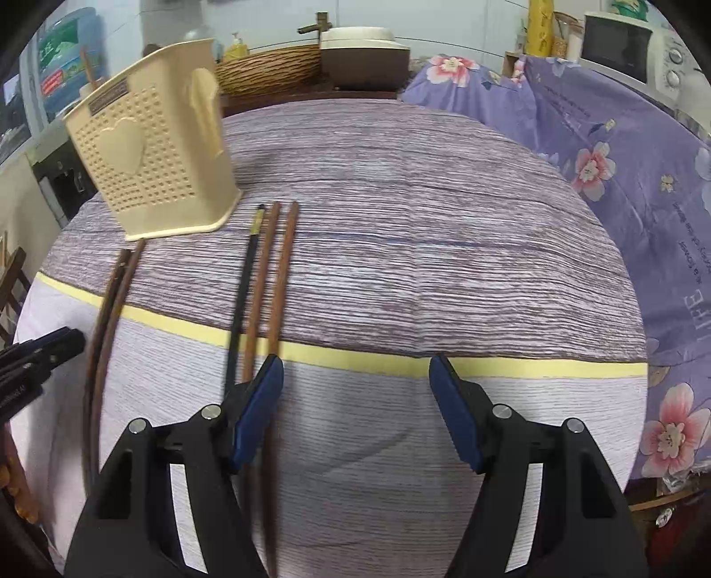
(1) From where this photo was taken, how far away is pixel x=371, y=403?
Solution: Approx. 117 millimetres.
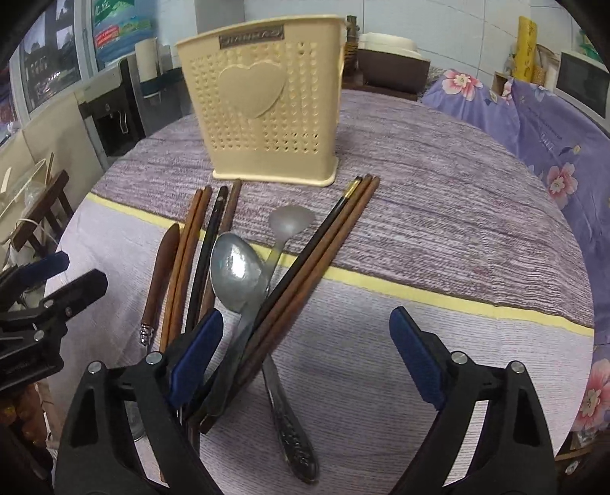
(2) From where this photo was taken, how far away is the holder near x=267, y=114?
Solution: Approx. 171 millimetres.
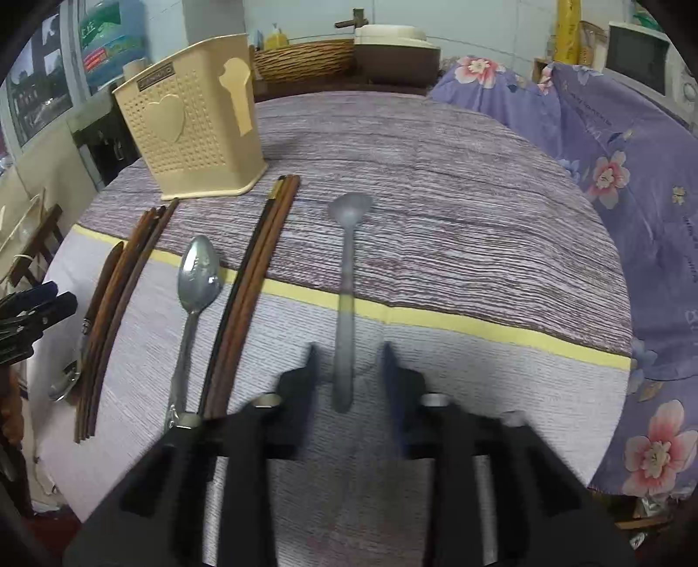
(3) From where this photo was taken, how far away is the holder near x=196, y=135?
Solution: Approx. 187 millimetres.
